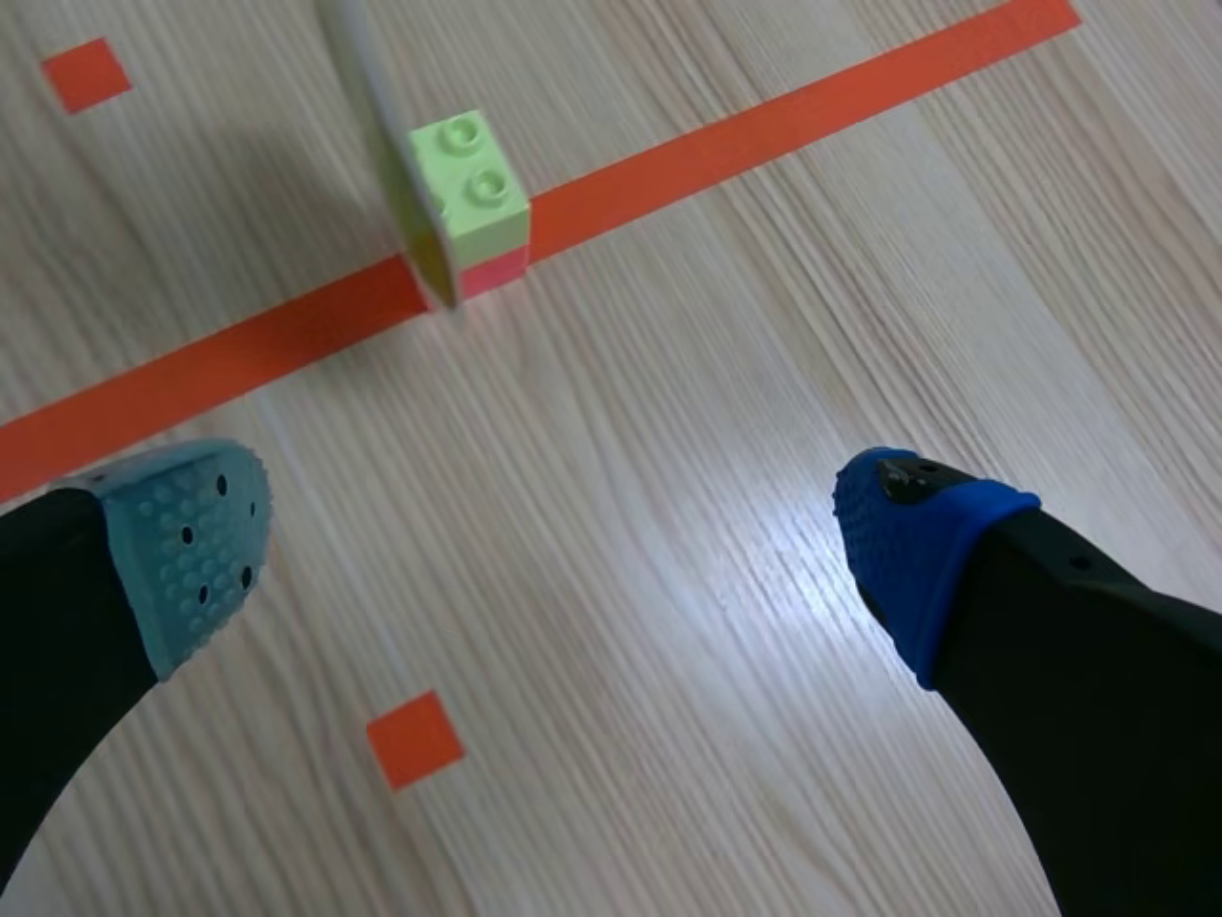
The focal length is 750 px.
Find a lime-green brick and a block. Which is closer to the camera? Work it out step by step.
Lime-green brick: at (482, 199), depth ≈ 18.3 cm
Block: at (499, 272), depth ≈ 21.5 cm
Compare the depths: 18.3 < 21.5
Answer: lime-green brick
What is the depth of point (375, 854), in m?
0.189
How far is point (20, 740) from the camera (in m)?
0.079
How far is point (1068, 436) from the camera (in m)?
0.244
